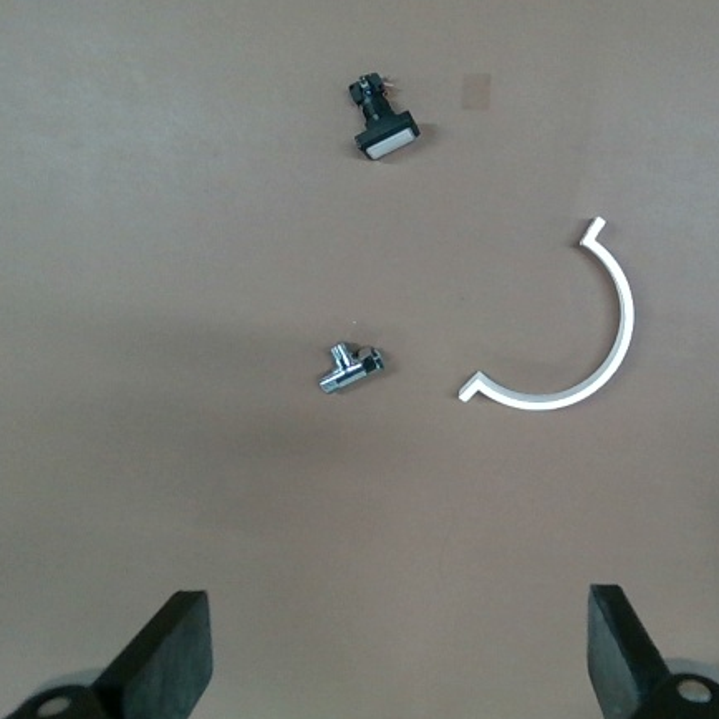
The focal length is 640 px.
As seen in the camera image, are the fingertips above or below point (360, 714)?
above
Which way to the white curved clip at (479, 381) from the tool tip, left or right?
right
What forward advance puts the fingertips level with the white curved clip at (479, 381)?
approximately 40.6cm
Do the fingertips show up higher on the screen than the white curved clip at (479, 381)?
no
